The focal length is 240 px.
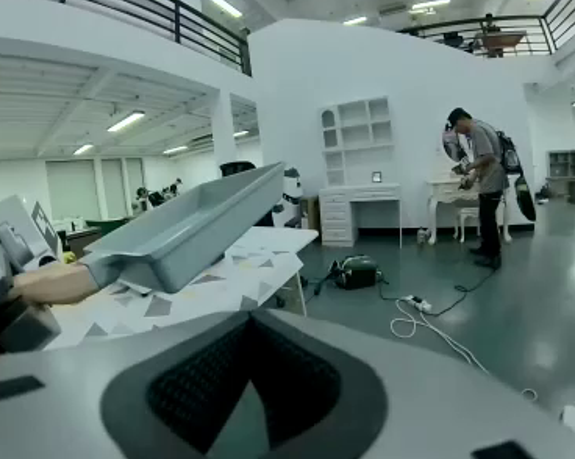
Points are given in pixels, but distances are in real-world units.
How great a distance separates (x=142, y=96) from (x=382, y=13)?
6.78 m

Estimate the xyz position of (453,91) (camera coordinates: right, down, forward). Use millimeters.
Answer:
(2274, -1727, 2531)

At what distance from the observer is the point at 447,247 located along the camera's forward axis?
2.71 metres

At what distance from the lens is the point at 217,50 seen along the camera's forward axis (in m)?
3.03

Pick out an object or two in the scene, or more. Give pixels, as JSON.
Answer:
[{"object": "pan", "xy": [196, 227]}]

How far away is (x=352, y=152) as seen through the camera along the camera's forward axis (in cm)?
321.6

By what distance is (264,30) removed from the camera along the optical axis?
10.618 ft

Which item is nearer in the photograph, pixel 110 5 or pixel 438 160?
pixel 110 5

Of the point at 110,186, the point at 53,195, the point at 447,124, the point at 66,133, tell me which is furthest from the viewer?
the point at 110,186

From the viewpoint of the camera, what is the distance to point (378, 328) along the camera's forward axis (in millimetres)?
1526

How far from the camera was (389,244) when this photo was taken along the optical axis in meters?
3.10

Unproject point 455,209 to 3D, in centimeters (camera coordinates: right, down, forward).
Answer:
(241.3, -21.9, 309.2)

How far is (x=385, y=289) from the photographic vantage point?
199.8 cm

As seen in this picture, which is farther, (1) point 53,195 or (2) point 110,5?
(1) point 53,195

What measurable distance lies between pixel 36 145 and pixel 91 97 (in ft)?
12.30

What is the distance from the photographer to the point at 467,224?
311.7 cm

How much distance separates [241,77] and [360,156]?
7.288 feet

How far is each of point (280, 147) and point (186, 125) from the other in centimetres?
289.2
